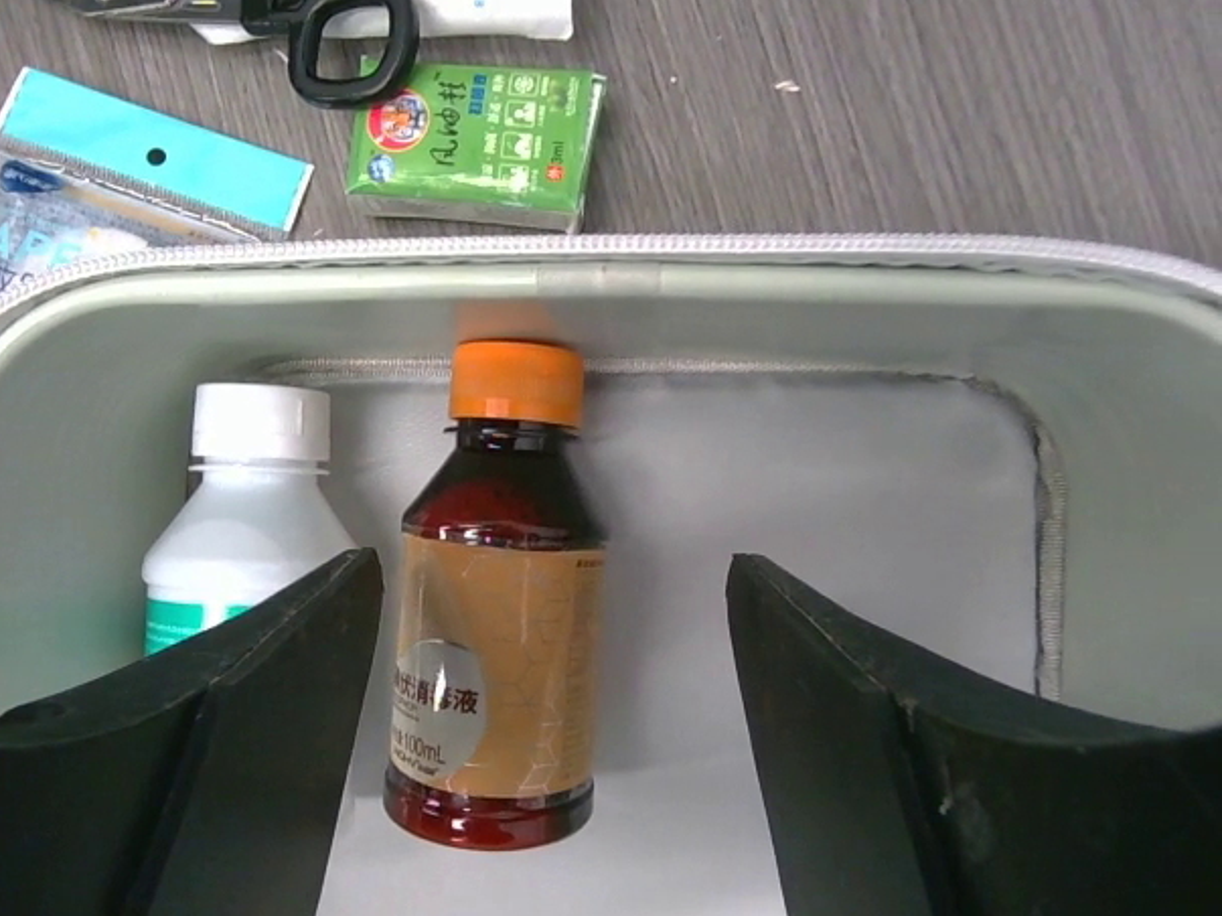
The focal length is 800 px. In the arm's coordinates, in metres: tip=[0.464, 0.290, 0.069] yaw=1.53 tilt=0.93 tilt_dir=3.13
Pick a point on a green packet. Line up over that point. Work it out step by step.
Green packet: pixel (477, 142)
Going straight down, the gripper lands at: (551, 569)
Offset right in the picture ≈ -0.019 m
Offset up in the picture ≈ 0.095 m
Picture right, in the arm's axes = (cos(yaw), sin(yaw)) = (cos(1.53), sin(1.53)) = (0.041, 0.999)
Picture up, in the arm's axes = (-sin(yaw), cos(yaw)) = (-0.999, 0.041)
Move = offset right × picture right + offset up × picture up = -0.019 × (0.041, 0.999) + 0.095 × (-0.999, 0.041) = (-0.096, -0.015) m
New position = tip + move = (0.464, 0.290) + (-0.096, -0.015) = (0.368, 0.275) m
Distance to move = √((-0.096)² + (-0.015)²) = 0.097 m
Lined up to begin with (within 0.02 m)? 0.097 ≥ 0.02, so no
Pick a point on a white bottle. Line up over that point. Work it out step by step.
White bottle: pixel (256, 527)
Going straight down, the gripper lands at: (551, 569)
Offset right in the picture ≈ -0.060 m
Offset up in the picture ≈ 0.008 m
Picture right, in the arm's axes = (cos(yaw), sin(yaw)) = (cos(1.53), sin(1.53)) = (0.041, 0.999)
Picture up, in the arm's axes = (-sin(yaw), cos(yaw)) = (-0.999, 0.041)
Move = offset right × picture right + offset up × picture up = -0.060 × (0.041, 0.999) + 0.008 × (-0.999, 0.041) = (-0.010, -0.060) m
New position = tip + move = (0.464, 0.290) + (-0.010, -0.060) = (0.454, 0.230) m
Distance to move = √((-0.010)² + (-0.060)²) = 0.061 m
Lined up to begin with (within 0.02 m)? 0.061 ≥ 0.02, so no
